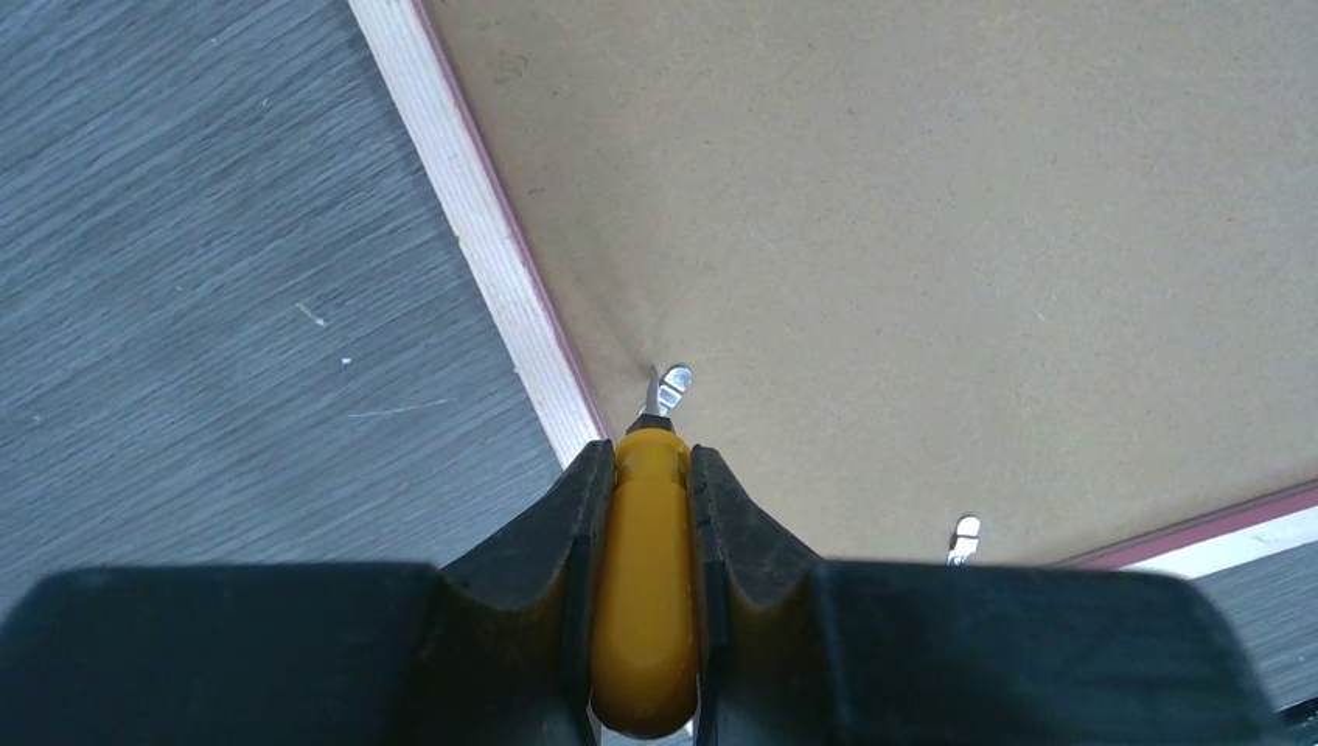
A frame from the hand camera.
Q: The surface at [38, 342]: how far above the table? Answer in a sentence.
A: The surface at [38, 342] is 0.0 inches above the table.
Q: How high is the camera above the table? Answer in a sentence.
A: The camera is 8.2 inches above the table.
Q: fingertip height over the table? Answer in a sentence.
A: The tool tip's height over the table is 2.9 inches.
